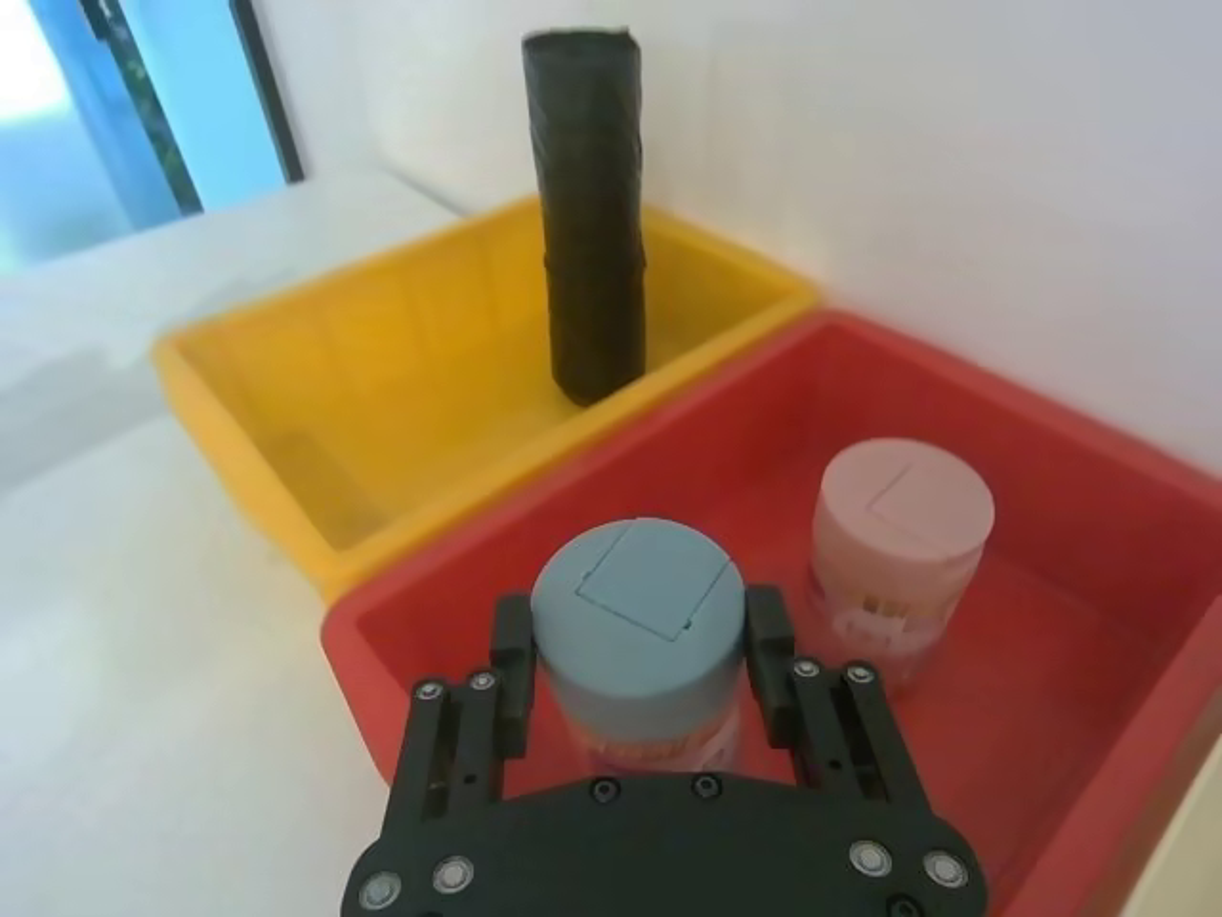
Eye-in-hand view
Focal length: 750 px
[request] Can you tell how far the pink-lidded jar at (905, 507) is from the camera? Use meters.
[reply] About 0.217 meters.
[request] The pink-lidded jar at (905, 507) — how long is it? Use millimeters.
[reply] Maybe 74 millimeters.
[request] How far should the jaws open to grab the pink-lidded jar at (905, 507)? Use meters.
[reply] Best guess: 0.046 meters.
